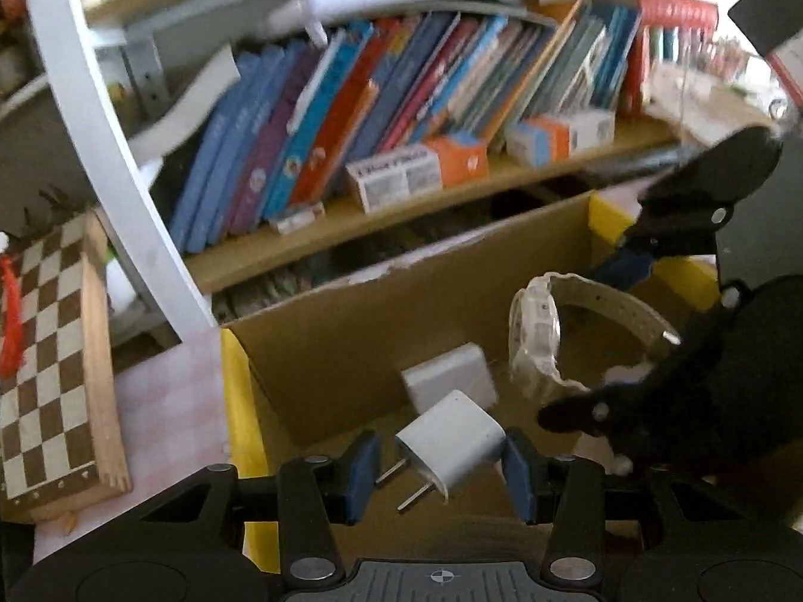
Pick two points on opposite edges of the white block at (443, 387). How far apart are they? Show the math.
Physical size ≈ 5.3 cm
Opposite edges: (409, 399), (489, 371)
Size in the image = √((489 - 409)² + (399 - 371)²) = 85 px
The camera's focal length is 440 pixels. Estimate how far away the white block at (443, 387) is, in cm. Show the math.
Distance = focal length × physical size / size in the image = 440 × 5.3 / 85 = 27.4 cm
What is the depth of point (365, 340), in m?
0.256
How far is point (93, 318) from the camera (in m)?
0.300
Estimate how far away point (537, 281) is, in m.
0.196
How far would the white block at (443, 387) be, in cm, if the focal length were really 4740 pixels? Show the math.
Distance = focal length × physical size / size in the image = 4740 × 5.3 / 85 = 295.6 cm
